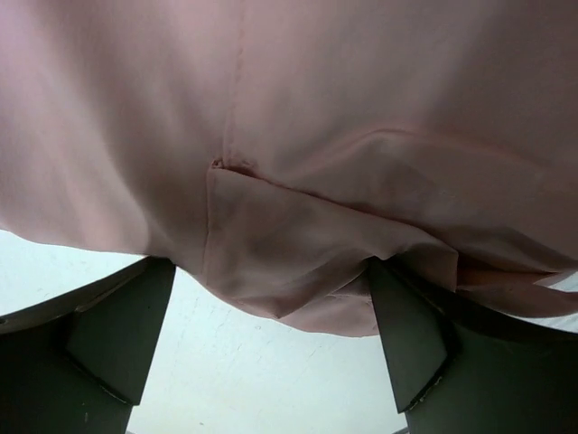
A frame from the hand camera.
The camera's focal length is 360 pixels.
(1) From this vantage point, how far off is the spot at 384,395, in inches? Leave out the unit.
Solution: 9.3
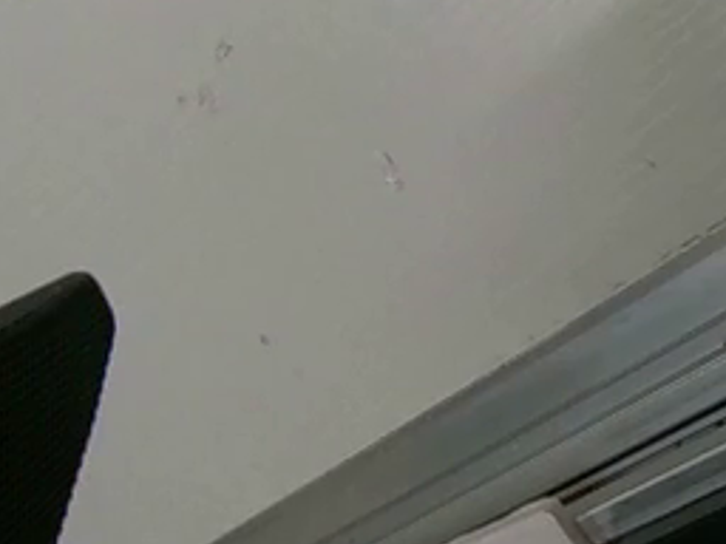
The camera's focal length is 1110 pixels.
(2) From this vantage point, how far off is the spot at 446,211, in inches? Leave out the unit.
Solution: 10.6
